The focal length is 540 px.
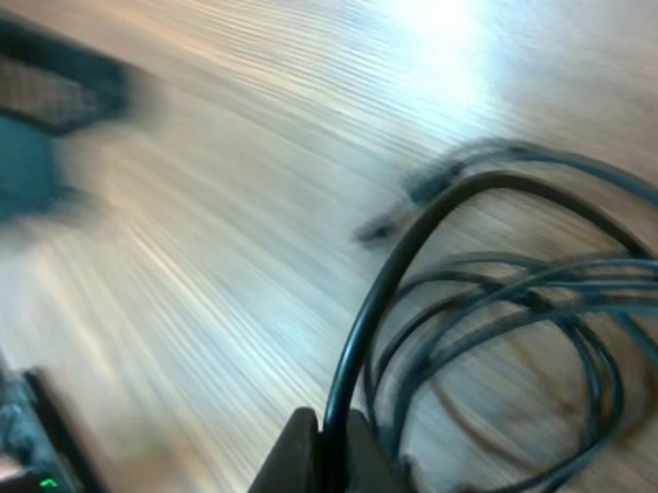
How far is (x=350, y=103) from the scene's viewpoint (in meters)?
0.269

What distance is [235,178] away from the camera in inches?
13.02

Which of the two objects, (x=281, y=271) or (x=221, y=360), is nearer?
(x=281, y=271)

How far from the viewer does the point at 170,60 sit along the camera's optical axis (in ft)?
1.245

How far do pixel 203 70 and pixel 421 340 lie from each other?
230mm

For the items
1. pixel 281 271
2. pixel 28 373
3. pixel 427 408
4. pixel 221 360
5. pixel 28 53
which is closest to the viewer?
pixel 28 53

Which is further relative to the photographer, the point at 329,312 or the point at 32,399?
the point at 32,399

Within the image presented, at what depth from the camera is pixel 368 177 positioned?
26.1 centimetres

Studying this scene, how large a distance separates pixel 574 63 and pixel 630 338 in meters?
0.102

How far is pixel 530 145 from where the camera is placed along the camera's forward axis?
208 millimetres

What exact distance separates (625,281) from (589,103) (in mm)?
66

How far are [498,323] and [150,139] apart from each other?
0.963ft

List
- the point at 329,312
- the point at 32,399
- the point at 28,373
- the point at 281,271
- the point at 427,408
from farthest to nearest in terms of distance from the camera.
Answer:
the point at 28,373 → the point at 32,399 → the point at 281,271 → the point at 329,312 → the point at 427,408

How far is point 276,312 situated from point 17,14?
0.516 m

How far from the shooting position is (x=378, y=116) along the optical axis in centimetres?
25.7

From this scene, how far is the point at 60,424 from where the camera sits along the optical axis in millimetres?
493

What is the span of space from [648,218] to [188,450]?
0.313 m

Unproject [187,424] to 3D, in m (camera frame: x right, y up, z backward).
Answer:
(-0.097, -0.121, -0.367)

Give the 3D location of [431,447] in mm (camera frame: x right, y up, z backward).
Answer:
(46, -89, -239)

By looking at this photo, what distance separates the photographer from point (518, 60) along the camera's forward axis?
21.1 centimetres

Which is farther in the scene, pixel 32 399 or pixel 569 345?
pixel 32 399

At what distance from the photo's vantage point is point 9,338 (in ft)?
1.977

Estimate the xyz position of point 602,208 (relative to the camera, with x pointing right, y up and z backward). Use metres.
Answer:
(0.099, 0.014, -0.191)
